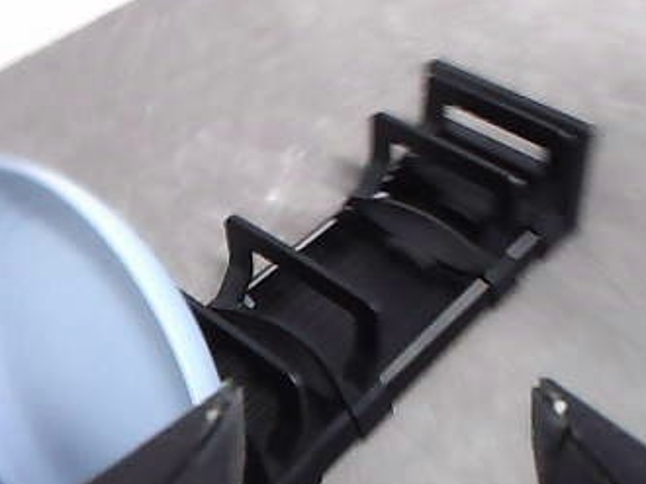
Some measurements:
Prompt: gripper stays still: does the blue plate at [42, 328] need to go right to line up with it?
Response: Yes.

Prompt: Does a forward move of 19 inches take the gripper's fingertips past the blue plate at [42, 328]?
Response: Yes.

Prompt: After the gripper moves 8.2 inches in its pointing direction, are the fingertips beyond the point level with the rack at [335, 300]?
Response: No.

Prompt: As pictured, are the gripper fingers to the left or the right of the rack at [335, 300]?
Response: right

